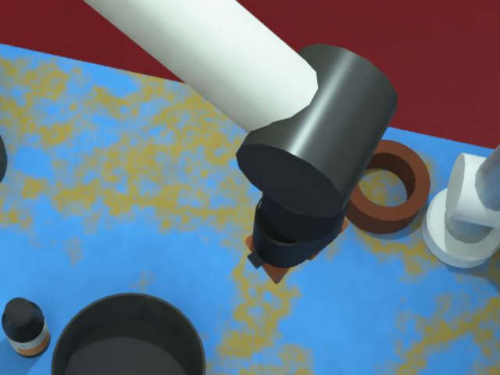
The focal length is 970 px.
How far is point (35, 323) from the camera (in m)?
1.08
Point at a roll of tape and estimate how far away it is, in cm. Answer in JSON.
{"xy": [412, 183], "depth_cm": 126.2}
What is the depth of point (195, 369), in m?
1.17
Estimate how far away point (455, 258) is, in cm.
123.1
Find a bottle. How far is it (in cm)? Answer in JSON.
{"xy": [26, 327], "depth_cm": 107.1}
